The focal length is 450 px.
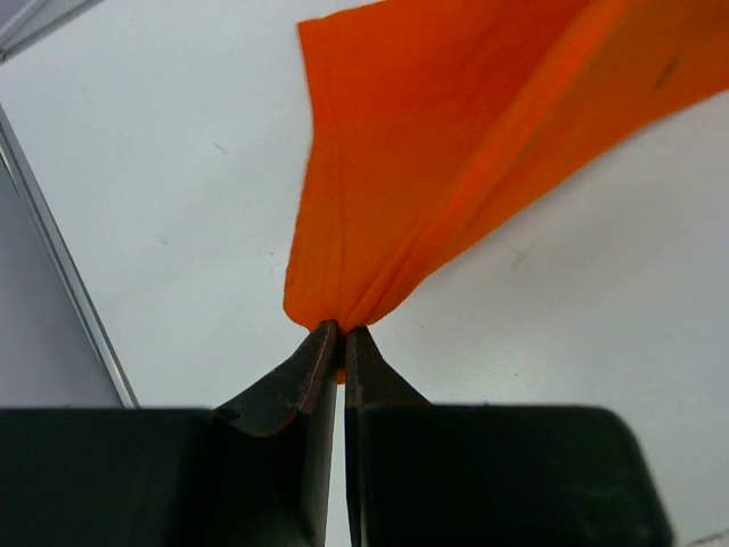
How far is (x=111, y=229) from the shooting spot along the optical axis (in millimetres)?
454

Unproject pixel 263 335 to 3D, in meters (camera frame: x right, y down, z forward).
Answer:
(-0.094, 0.053, 0.434)

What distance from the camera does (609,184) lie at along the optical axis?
0.386 metres

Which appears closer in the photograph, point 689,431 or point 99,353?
point 689,431

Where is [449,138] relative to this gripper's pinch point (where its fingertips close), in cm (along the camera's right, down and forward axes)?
(8.1, -13.7, 22.7)

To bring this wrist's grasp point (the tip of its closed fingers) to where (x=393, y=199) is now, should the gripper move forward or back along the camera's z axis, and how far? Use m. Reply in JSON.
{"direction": "forward", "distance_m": 0.233}

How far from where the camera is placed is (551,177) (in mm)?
375

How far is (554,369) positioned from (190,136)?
0.410 meters

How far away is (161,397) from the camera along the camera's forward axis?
1.481 ft

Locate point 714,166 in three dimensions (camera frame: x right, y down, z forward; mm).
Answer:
(302, -97, 374)

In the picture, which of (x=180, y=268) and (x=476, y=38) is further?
(x=180, y=268)

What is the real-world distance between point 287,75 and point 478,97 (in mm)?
182

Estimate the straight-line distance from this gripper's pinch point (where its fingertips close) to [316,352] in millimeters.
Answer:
37

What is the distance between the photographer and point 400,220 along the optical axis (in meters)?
0.377

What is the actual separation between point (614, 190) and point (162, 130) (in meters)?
0.431

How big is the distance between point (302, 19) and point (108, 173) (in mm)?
248

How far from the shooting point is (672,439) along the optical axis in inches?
15.14

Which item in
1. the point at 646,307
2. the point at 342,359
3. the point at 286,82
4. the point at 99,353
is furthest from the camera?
the point at 99,353

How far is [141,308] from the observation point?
45.1cm

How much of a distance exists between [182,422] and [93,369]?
0.521 meters

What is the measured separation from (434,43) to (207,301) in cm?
31.5

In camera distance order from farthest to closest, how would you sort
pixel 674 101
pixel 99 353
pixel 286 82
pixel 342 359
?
pixel 99 353 > pixel 286 82 > pixel 674 101 > pixel 342 359

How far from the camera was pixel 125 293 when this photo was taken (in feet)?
1.488

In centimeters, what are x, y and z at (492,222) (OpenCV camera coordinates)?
(11.6, -5.1, 38.8)

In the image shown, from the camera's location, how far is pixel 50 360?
46.8 cm

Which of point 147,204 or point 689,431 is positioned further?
point 147,204

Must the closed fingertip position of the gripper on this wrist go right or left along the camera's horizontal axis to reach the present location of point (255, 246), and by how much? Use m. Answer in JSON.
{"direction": "left", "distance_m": 0.096}
